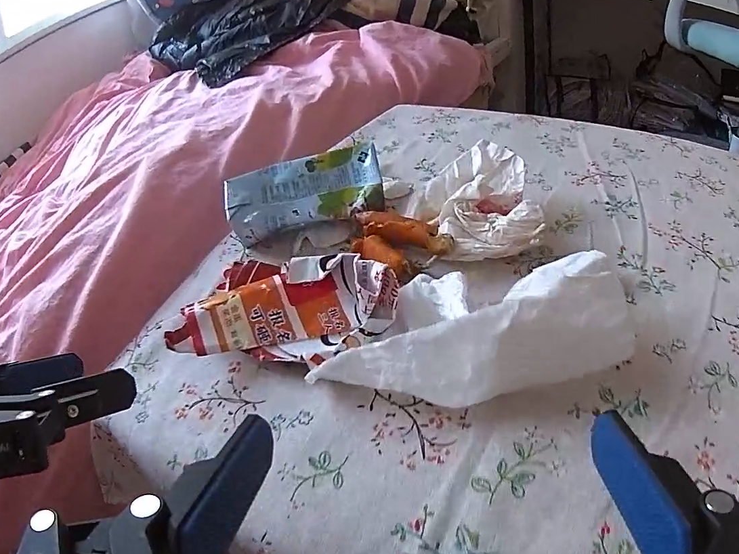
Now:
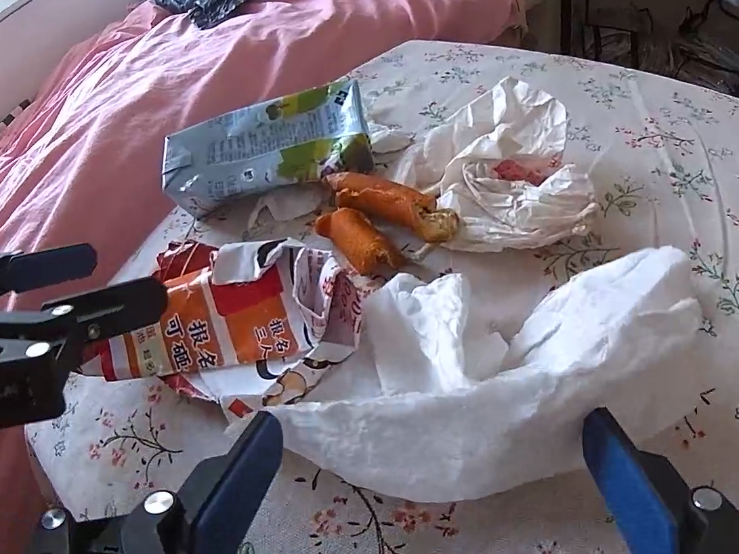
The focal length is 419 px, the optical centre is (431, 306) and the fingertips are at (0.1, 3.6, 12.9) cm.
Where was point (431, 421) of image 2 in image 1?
[453, 337]
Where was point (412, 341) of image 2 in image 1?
[433, 310]
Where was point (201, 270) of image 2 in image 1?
[271, 277]
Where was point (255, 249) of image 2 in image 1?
[317, 260]
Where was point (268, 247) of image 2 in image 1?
[327, 258]
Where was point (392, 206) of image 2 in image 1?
[409, 232]
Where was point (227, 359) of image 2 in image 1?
[298, 335]
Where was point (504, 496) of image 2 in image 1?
[499, 400]
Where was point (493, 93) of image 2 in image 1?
[472, 152]
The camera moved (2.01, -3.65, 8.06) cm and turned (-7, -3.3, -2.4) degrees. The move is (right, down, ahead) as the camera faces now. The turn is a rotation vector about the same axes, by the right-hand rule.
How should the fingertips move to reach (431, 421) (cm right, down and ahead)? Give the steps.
Match in image 1: (453, 337)
Lens distortion: small
With the camera's turn undone = (453, 337) rotated by (7, 3.3, 2.4) degrees = (477, 287)
Disparity in y = 287 - 421 = -134 px
Pixels from centre = 287 - 306 = -19 px
Depth = (focal length · move down - pixels from centre · move ahead) / disparity = (419 · (-3.65) - (-19) · 8.06) / (-134) = (-1529.35 - (-153.14)) / (-134) = -1376.21 / (-134) = 10.3 cm
Right of the camera = (x - centre x) · depth / focal length = (431 - 431) · 10.3 / 419 = 0.0 cm
Down from the camera = (y - centre y) · depth / focal length = (421 - 306) · 10.3 / 419 = 2.8 cm
Offset = (right, down, depth) - fingertips = (0.0, 2.8, 10.3) - (0.1, 3.6, 12.9) = (-0.1, -0.8, -2.6) cm
Would closing now pinch that exact spot? maybe
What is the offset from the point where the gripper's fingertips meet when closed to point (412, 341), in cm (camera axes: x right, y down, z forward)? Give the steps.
Match in image 1: (433, 310)
Lens distortion: small
With the camera's turn undone = (433, 310) rotated by (7, 3.3, 2.4) degrees = (458, 259)
Disparity in y = 259 - 341 = -82 px
Pixels from centre = 259 - 306 = -47 px
Depth = (focal length · move down - pixels from centre · move ahead) / disparity = (419 · (-3.65) - (-47) · 8.06) / (-82) = (-1529.35 - (-378.82)) / (-82) = -1150.53 / (-82) = 14.0 cm
Right of the camera = (x - centre x) · depth / focal length = (412 - 431) · 14.0 / 419 = -0.6 cm
Down from the camera = (y - centre y) · depth / focal length = (341 - 306) · 14.0 / 419 = 1.2 cm
Offset = (right, down, depth) - fingertips = (-0.6, 1.2, 14.0) - (0.1, 3.6, 12.9) = (-0.7, -2.4, 1.1) cm
Would closing now pinch that exact spot? no
